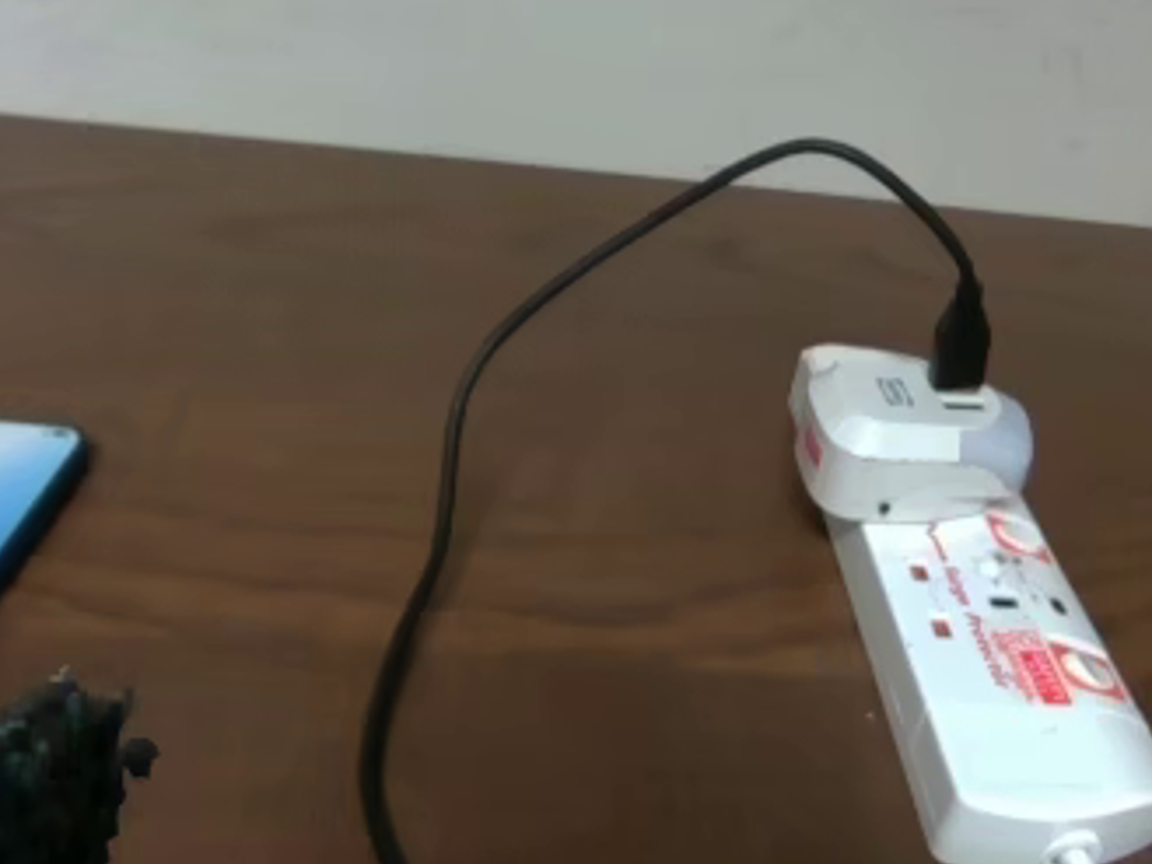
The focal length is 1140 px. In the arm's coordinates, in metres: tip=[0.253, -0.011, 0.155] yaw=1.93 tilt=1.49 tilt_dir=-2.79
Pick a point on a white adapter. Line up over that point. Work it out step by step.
White adapter: at (908, 418)
Going straight down, the gripper lands: below the image
Gap right in the image ~ 0.095 m
Gap up in the image ~ 0.226 m
Image right, in the arm's axes = (cos(yaw), sin(yaw)) = (cos(1.93), sin(1.93)) = (-0.352, 0.936)
Image up, in the arm's axes = (-sin(yaw), cos(yaw)) = (-0.936, -0.352)
Move = gap right * image right + gap up * image up = 0.095 * (-0.352, 0.936) + 0.226 * (-0.936, -0.352) = (-0.245, 0.009) m
Target = tip + move = (0.253, -0.011) + (-0.245, 0.009) = (0.008, -0.002) m
Length of the move = sqrt((-0.245)**2 + 0.009**2) = 0.245 m
Lined up to begin with (within 0.02 m)? 0.245 >= 0.02, so no
